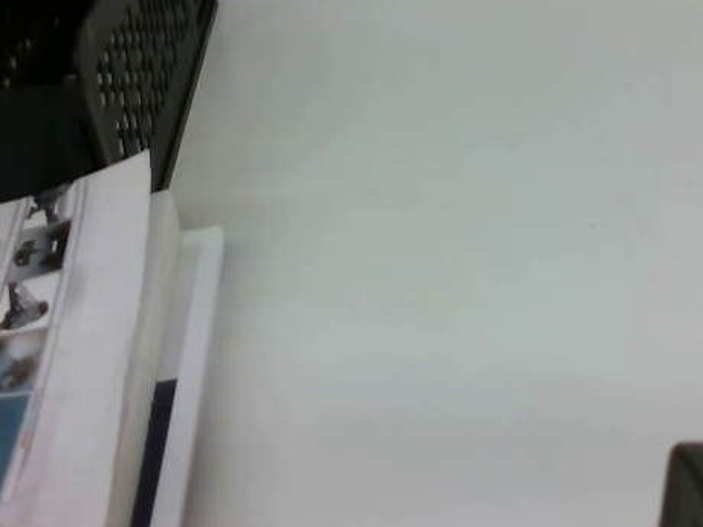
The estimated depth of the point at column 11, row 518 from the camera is 0.257 metres.
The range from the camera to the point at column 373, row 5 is 0.554 metres.
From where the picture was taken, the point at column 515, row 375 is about 0.325 metres away.
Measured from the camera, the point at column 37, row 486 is 0.264 metres away.
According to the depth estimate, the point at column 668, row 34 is 0.501 metres from the camera.
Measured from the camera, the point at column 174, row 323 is 0.335 metres away.
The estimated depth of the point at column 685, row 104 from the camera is 0.448 metres.
